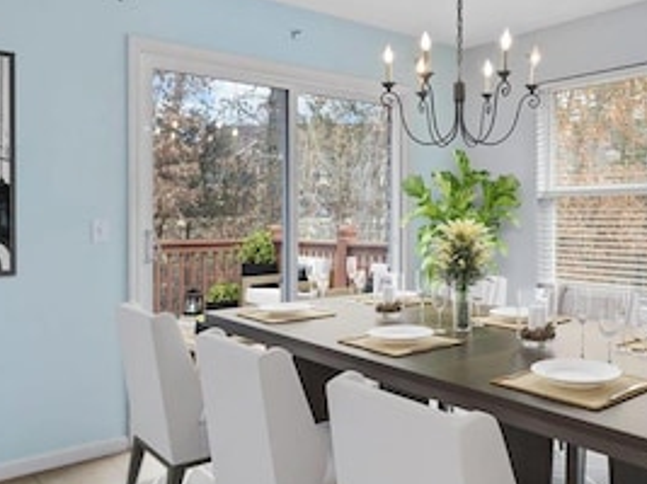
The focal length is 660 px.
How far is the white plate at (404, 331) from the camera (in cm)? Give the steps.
Opposite edges: (365, 333), (435, 333)
Physical span ≈ 24.5 cm
Span in the image = 435 - 365 = 70 px
Depth = focal length * physical span / span in the image = 660 * 24.5 / 70 = 231.0 cm
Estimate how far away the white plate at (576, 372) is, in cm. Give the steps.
Opposite edges: (530, 369), (622, 373)
Physical span ≈ 24.7 cm
Span in the image = sqrt((622 - 530)^2 + (373 - 369)^2) = 92 px
Depth = focal length * physical span / span in the image = 660 * 24.7 / 92 = 177.2 cm
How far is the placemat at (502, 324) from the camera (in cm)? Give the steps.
Opposite edges: (472, 321), (526, 324)
Physical span ≈ 21.5 cm
Span in the image = sqrt((526 - 472)^2 + (324 - 321)^2) = 54 px
Depth = focal length * physical span / span in the image = 660 * 21.5 / 54 = 262.8 cm
